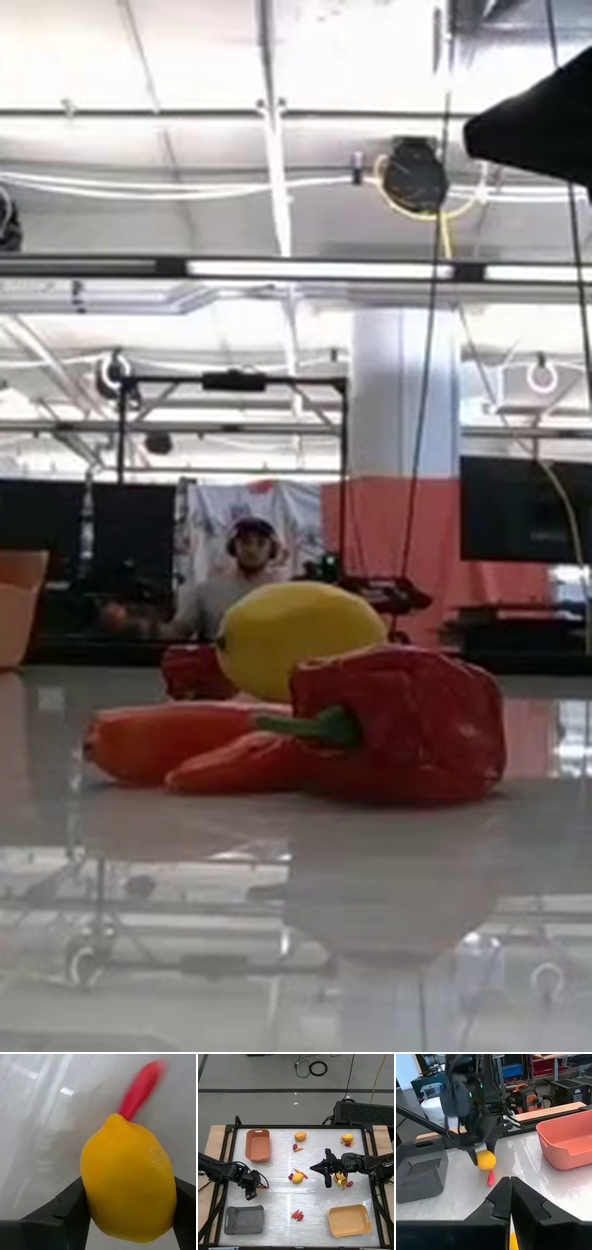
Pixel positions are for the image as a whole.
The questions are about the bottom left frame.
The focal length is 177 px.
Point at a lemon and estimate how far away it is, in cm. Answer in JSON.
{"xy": [127, 1180], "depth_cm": 7.5}
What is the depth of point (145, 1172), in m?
0.074
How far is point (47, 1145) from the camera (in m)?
0.123
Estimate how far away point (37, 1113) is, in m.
0.117
